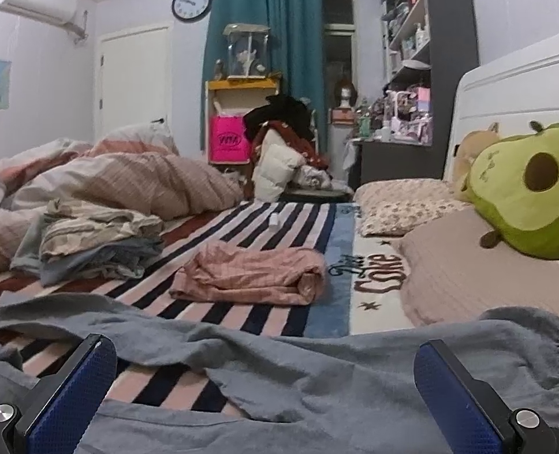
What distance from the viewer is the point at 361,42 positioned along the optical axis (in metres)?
2.799

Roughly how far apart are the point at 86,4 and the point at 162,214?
3.225 meters

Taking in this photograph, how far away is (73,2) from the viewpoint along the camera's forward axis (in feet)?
7.869

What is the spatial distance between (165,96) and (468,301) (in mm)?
3286

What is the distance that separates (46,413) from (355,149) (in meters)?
1.877

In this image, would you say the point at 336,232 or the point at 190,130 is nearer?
the point at 336,232

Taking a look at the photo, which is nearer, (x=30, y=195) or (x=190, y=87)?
(x=30, y=195)

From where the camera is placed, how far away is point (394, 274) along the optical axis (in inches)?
27.10

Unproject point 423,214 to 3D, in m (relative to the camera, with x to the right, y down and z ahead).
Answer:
(0.405, -0.036, 0.945)

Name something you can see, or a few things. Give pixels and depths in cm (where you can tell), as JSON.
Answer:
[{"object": "rumpled duvet", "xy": [40, 190], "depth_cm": 74.8}, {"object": "avocado plush", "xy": [543, 190], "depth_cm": 51.1}, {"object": "crowded shelf", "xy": [421, 35]}, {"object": "bed", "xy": [248, 237], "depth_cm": 99.4}, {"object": "wall clock", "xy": [191, 2], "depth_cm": 283.3}]

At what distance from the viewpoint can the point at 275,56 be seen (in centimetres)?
280.5

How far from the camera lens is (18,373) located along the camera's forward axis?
26.5cm

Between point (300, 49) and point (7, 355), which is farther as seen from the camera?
point (300, 49)

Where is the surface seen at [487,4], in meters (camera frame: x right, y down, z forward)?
(0.924, -0.981, 1.142)

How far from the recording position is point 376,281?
0.661 meters

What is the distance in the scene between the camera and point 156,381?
0.356 metres

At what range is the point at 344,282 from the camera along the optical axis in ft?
2.192

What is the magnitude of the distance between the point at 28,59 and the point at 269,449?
10.652 feet
